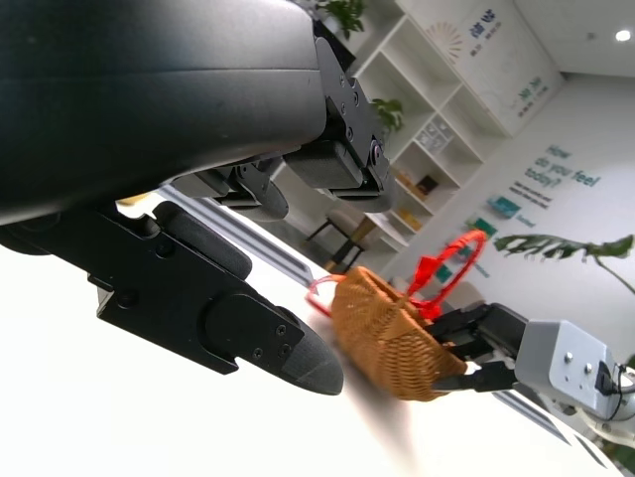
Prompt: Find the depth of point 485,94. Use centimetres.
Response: Its depth is about 353 cm.

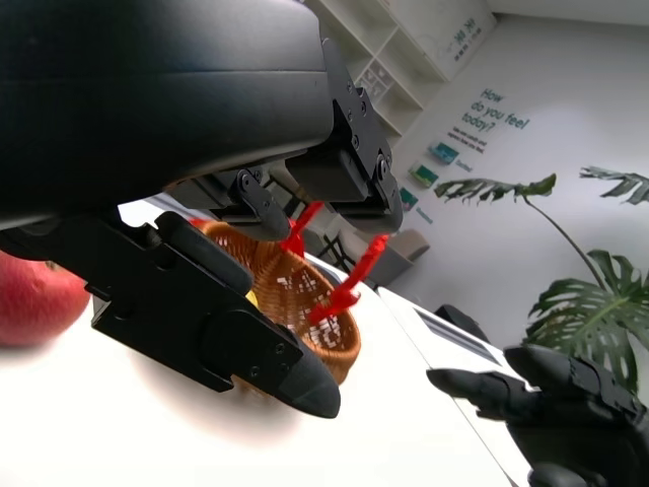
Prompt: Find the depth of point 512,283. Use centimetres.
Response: Its depth is about 271 cm.

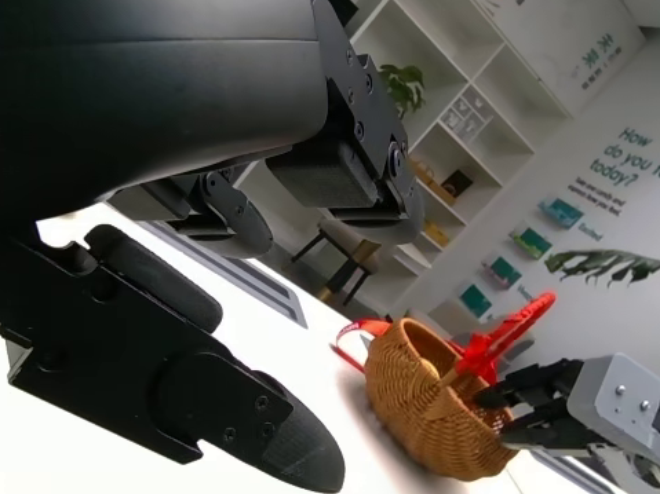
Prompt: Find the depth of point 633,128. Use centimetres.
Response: Its depth is about 340 cm.

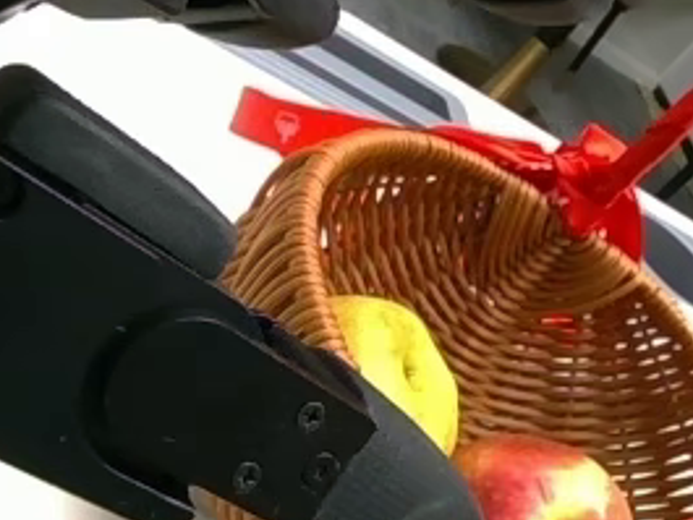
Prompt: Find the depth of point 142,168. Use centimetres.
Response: Its depth is about 10 cm.

